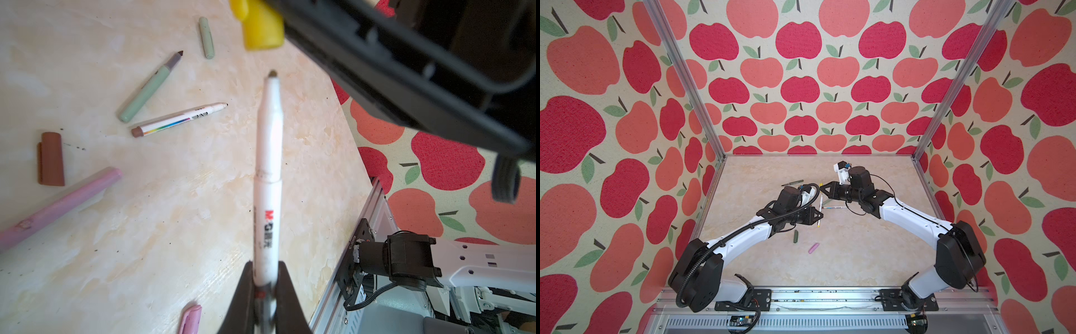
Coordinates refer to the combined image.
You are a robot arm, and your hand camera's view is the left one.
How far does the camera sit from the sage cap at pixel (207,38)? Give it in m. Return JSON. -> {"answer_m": 0.279}
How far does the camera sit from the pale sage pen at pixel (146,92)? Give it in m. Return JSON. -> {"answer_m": 0.209}
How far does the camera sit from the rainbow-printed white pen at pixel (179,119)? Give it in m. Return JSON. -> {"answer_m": 0.225}
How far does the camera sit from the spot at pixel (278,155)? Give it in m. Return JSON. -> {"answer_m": 0.063}
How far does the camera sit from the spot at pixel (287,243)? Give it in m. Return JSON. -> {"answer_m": 0.308}
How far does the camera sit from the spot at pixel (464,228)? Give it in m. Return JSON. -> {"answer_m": 0.554}
